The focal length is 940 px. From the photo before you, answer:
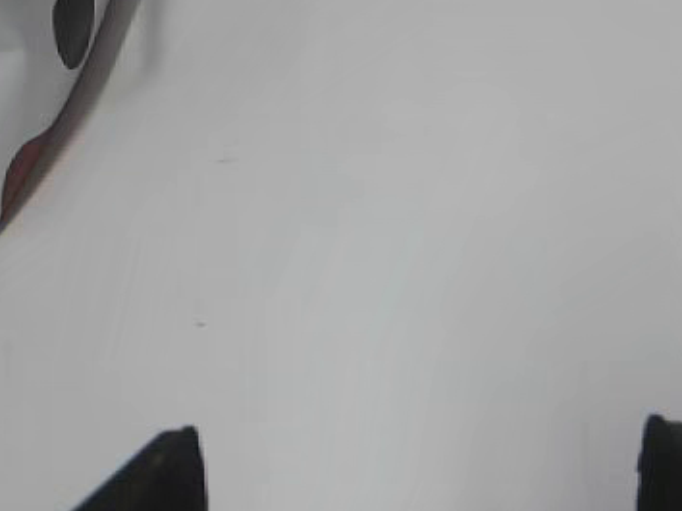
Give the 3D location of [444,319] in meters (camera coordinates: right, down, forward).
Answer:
(0.044, 0.027, 0.397)

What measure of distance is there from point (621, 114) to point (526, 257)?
9.6 cm

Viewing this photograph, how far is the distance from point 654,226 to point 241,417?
0.195 metres

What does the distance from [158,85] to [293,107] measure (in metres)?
0.078

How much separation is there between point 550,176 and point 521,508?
0.163 m

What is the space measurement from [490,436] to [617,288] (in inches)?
3.43

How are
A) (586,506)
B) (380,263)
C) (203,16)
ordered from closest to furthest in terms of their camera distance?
1. (586,506)
2. (380,263)
3. (203,16)

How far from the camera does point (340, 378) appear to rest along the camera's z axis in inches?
15.32

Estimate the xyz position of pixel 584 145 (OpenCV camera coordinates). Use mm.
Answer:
(115, -52, 442)

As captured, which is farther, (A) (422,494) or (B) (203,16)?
(B) (203,16)

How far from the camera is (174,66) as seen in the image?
0.528 meters

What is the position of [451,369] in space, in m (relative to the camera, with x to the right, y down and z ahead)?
(0.045, 0.046, 0.382)

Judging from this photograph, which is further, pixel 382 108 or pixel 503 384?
pixel 382 108

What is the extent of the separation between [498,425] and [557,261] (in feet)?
0.273

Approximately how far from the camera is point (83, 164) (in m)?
0.493

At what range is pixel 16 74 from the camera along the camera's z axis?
1.531ft

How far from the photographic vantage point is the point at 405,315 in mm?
402

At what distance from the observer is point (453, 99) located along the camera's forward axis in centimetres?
47.5

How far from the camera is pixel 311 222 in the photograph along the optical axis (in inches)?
17.44

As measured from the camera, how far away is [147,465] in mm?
107

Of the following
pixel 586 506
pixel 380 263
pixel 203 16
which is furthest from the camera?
pixel 203 16

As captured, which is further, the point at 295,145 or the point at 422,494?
the point at 295,145

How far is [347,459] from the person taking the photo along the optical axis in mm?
366
